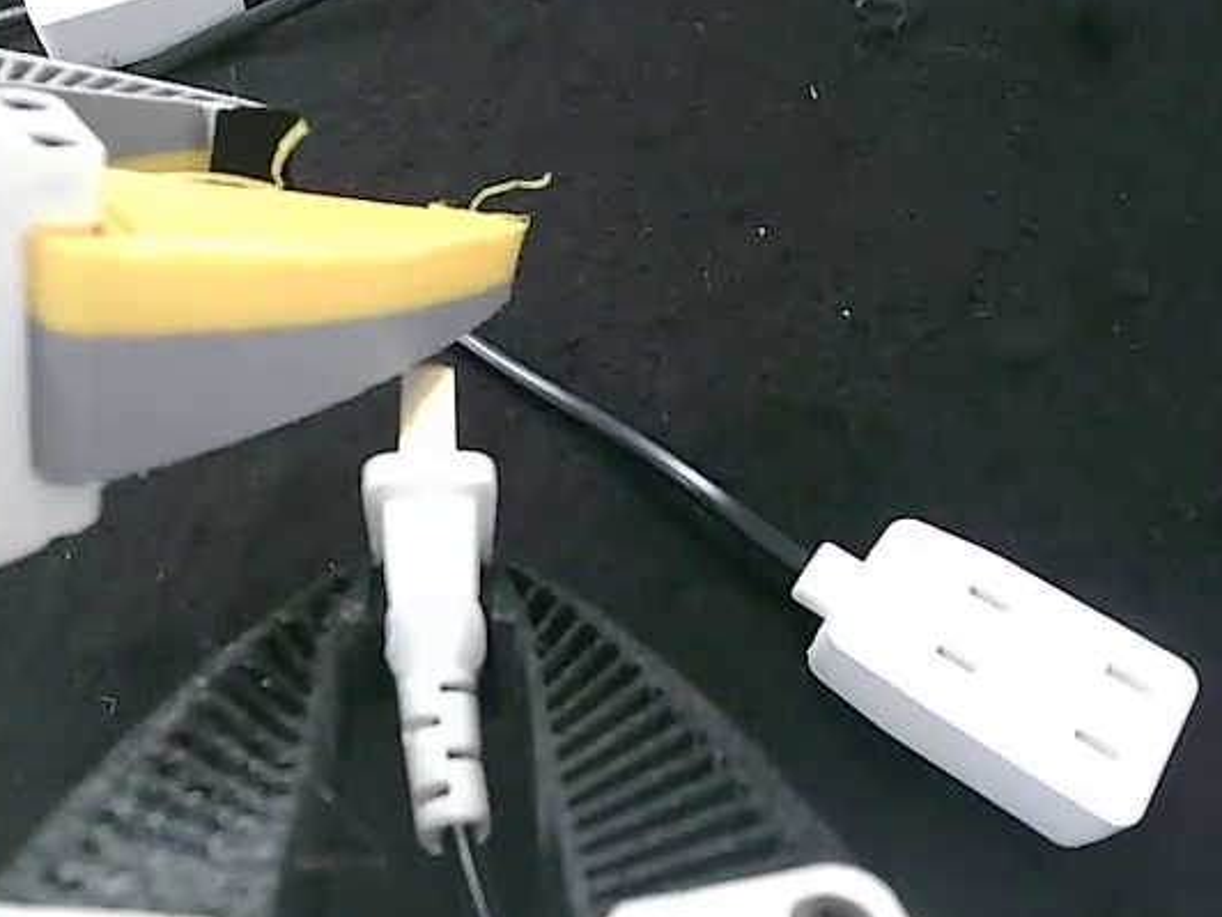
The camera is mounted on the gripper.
The white outlet socket located at (1004, 676) sits 152 millimetres from the camera.
The width across the white outlet socket located at (1004, 676) works out to 33 millimetres.
The distance from the white outlet socket located at (1004, 676) to the white two-prong plug located at (428, 548) is 91 millimetres.
The white two-prong plug located at (428, 548) sits 116 millimetres from the camera.
